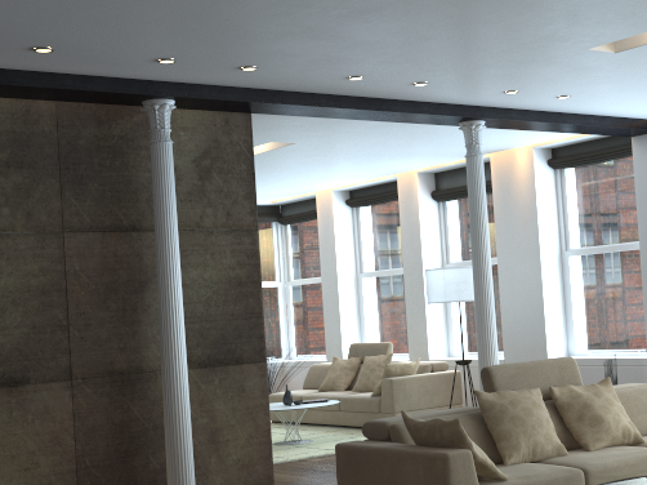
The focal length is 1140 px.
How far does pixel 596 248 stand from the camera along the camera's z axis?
12.1 metres

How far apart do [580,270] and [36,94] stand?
22.0 ft

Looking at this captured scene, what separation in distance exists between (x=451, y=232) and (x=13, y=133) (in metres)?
7.36

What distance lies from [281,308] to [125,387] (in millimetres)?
9169

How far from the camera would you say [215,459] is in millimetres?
8432

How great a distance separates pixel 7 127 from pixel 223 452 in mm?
2760

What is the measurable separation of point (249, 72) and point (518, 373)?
2733 millimetres

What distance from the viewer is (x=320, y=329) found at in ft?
54.3

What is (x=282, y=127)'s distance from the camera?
33.3 feet

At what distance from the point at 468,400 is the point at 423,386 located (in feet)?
3.84

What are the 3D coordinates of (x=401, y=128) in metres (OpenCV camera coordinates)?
(0.73, -1.06, 10.59)

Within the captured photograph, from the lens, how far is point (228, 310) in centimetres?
860

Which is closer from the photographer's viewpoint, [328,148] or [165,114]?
[165,114]

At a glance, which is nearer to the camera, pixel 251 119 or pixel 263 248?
pixel 251 119

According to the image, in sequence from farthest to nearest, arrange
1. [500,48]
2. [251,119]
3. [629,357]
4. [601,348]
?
[601,348]
[629,357]
[251,119]
[500,48]

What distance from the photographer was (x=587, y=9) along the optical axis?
259 inches

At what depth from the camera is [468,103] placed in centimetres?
949

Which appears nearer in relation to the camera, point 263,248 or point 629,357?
point 629,357

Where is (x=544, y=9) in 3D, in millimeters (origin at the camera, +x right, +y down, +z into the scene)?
(1276, -1343, 6548)

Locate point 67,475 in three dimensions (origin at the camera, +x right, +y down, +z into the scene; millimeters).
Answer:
(-1711, 1564, 7804)

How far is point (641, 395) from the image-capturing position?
751cm

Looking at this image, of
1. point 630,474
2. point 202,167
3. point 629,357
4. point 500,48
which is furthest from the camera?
point 629,357

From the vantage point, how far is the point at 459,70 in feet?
26.7
